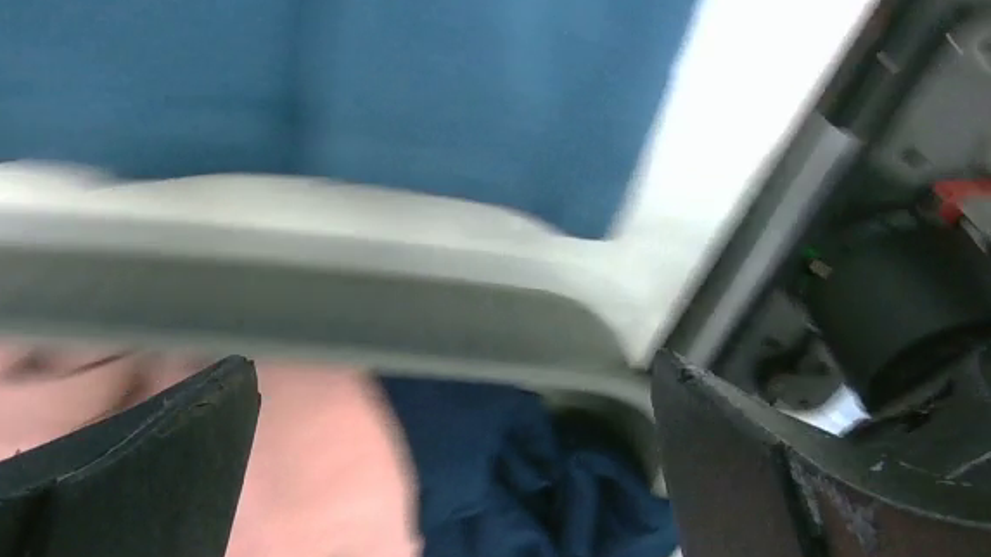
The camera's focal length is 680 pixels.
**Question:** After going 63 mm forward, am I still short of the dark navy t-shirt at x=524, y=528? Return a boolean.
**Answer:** false

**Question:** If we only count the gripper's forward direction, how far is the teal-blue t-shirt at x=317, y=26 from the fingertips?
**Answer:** approx. 121 mm

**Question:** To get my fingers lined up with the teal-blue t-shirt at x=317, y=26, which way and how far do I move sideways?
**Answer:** left by 44 mm

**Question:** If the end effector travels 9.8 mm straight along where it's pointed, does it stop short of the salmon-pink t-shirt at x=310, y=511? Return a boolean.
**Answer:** true

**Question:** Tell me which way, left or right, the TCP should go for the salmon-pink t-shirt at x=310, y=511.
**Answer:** left

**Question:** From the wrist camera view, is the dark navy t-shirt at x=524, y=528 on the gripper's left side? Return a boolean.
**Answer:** false

